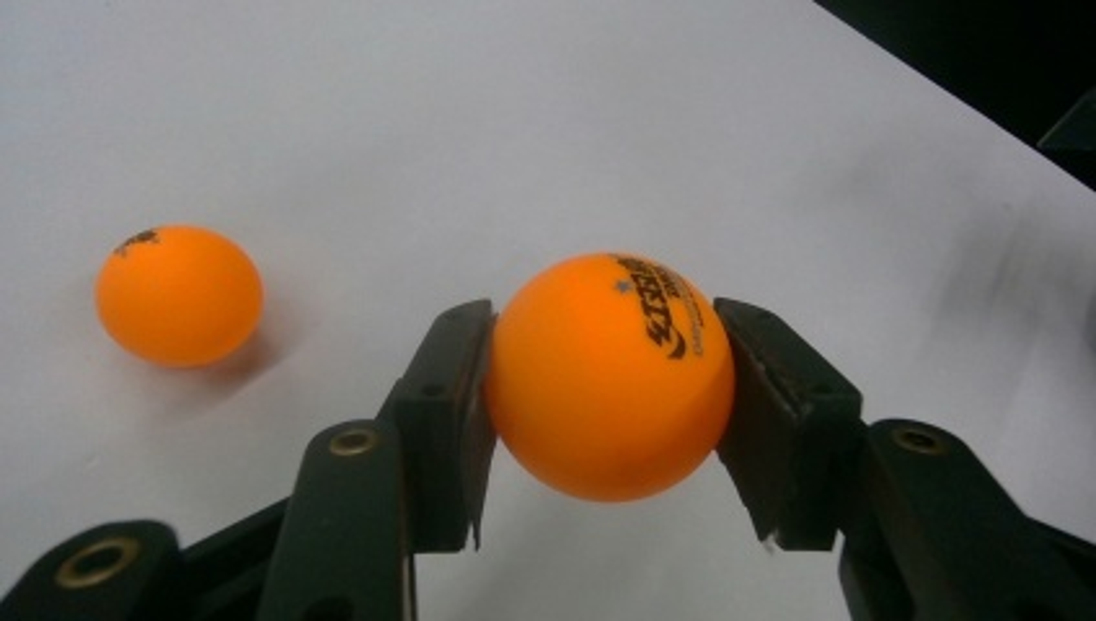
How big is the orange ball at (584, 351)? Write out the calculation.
True span ~ 3.3 cm
Opposite edges: (522, 289), (697, 465)
Apparent span = sqrt((697 - 522)**2 + (465 - 289)**2) = 248 px
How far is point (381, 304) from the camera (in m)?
0.20
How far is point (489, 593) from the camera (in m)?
0.16
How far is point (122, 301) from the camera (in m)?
0.14
